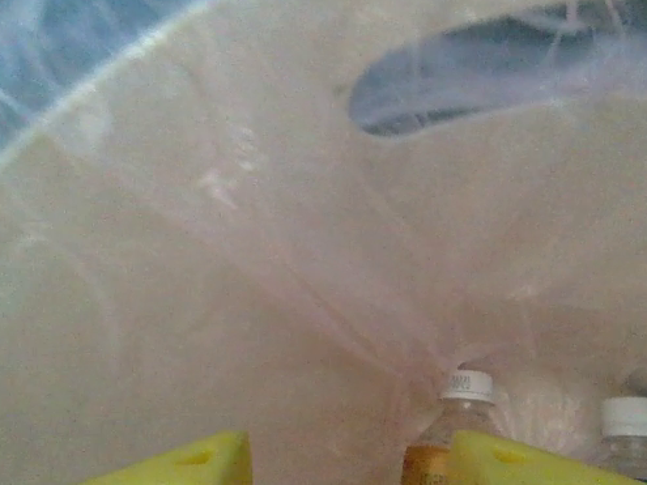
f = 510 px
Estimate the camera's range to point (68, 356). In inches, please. 4.0
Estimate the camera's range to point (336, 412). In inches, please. 8.6
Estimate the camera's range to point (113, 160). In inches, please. 3.7
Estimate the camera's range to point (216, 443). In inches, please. 3.2
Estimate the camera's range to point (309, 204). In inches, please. 5.1
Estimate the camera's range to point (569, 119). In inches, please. 4.8
